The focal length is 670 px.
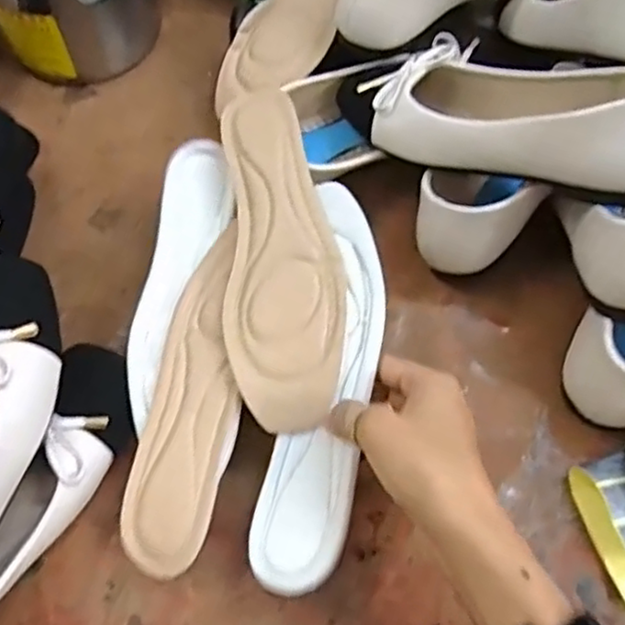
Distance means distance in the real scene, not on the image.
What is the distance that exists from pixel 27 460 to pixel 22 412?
0.029 metres

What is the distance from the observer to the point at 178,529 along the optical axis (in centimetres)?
37.8

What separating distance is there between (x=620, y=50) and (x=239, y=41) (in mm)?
280

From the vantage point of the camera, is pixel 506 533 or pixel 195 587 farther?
pixel 195 587

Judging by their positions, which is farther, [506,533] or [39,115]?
[39,115]

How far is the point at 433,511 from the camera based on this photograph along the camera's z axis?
1.010 feet

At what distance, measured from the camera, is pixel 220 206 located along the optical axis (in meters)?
0.464

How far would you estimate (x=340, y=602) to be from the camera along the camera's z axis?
397 millimetres

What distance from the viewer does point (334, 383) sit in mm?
393

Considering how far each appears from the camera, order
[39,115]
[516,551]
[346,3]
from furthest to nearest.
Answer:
1. [39,115]
2. [346,3]
3. [516,551]

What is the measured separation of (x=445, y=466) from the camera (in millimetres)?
318

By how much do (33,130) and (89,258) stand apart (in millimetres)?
127

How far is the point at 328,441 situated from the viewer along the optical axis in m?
0.390

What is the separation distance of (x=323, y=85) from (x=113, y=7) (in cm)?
18.7

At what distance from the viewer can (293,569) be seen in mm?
362

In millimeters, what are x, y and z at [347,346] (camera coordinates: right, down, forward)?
(20, 20, 397)

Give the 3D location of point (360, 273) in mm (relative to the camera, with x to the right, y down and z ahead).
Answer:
(29, -24, 407)

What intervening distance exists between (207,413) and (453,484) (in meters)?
0.157

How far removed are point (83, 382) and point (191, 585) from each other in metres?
0.140

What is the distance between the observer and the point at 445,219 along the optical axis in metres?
0.432

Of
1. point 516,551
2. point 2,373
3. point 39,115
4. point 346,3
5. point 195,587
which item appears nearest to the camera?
point 516,551

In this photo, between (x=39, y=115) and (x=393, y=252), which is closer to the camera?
(x=393, y=252)

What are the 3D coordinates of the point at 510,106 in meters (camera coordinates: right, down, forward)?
(0.136, -0.141, 0.453)
